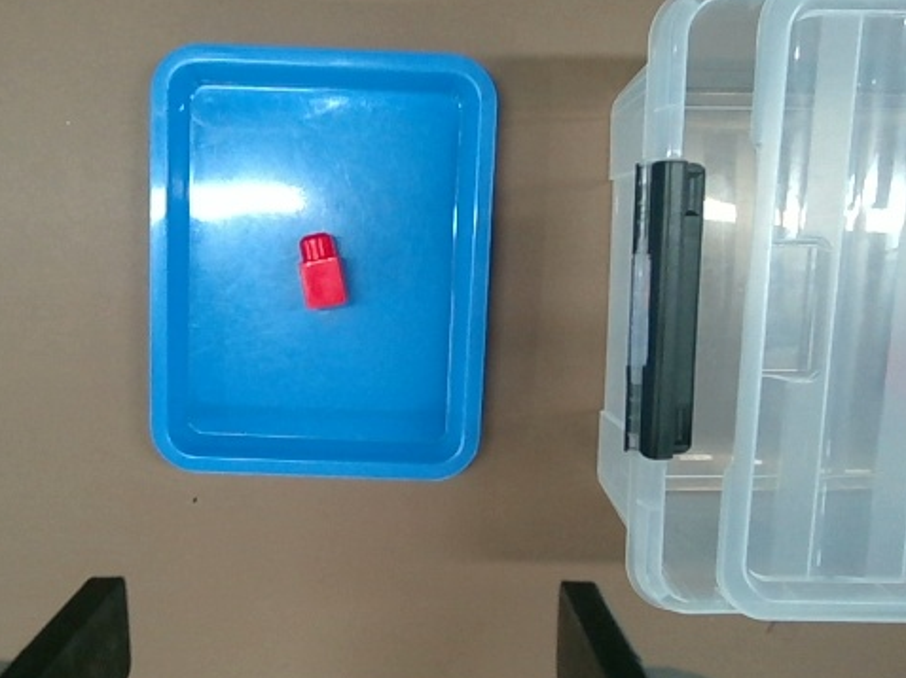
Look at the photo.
Query: Planning a pinch grasp on the blue tray: how wide is it? Give it in inches.
Result: 11 inches
